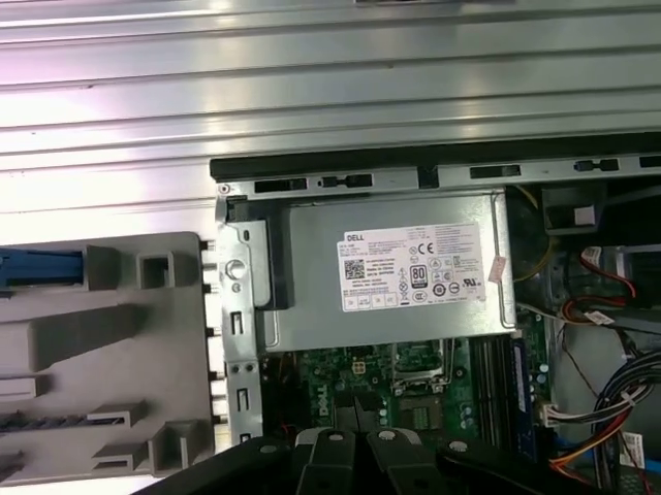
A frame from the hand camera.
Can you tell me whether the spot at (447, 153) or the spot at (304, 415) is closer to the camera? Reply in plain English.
Pretty sure it's the spot at (447, 153).
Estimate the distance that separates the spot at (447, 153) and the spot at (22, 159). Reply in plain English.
38.7 centimetres
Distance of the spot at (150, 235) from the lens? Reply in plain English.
That's 37.2 centimetres.
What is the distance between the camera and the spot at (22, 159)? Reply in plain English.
The camera is 37.8 centimetres from the spot at (22, 159).
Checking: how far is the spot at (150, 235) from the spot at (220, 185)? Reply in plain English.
The distance is about 19.5 centimetres.
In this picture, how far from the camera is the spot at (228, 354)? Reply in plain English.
Close to 20.3 centimetres.
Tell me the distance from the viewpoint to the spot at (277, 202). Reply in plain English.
That's 21.4 centimetres.
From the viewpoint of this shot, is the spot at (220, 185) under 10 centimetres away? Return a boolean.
false
